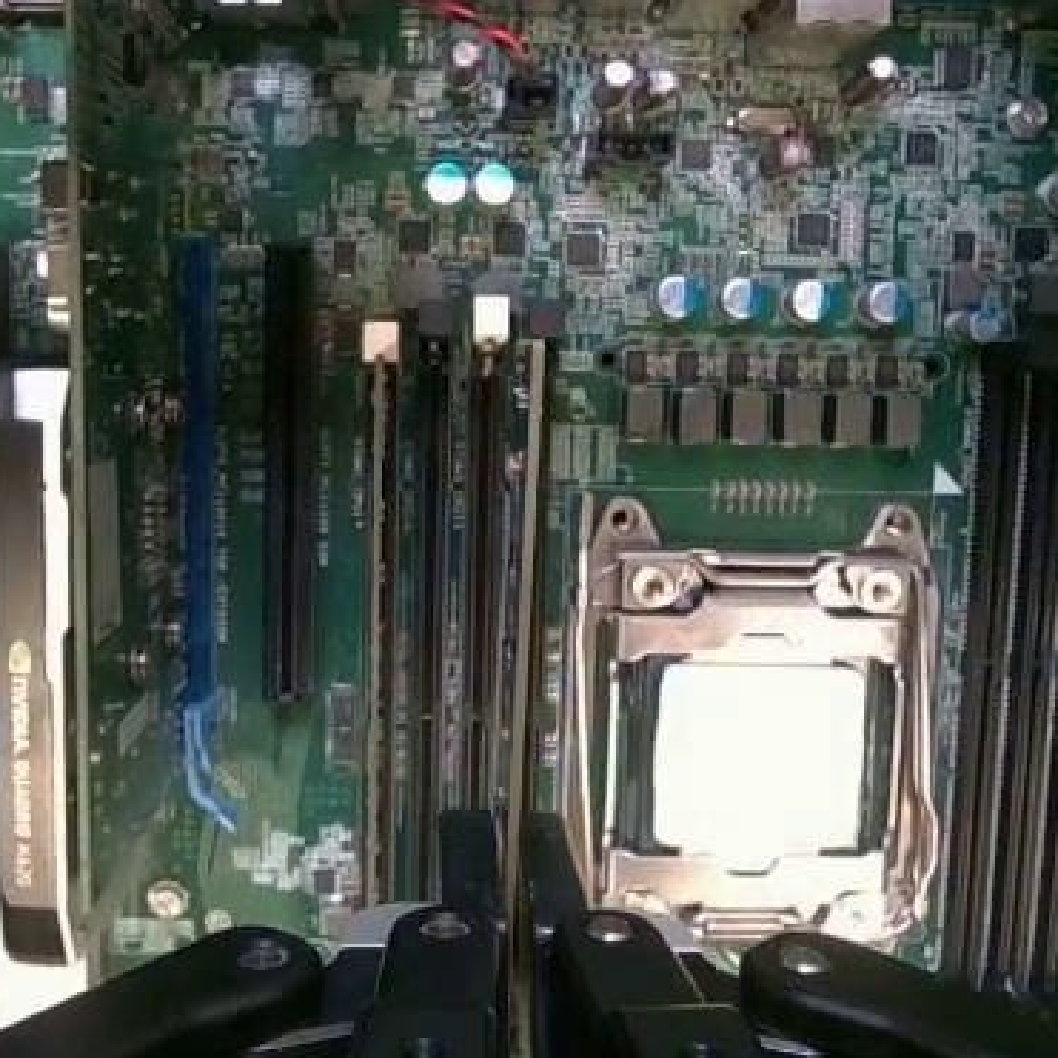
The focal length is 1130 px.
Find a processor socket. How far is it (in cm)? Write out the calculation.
Position in the image: (751, 711)
Edge pixels: (574, 722), (928, 722)
Span in pixels = 928 - 574 = 354 px
True span ~ 7.3 cm
Depth = focal length * true span / span in pixels = 1130 * 7.3 / 354 = 23.3 cm
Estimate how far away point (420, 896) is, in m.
0.231
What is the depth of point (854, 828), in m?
0.230
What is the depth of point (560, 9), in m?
0.217
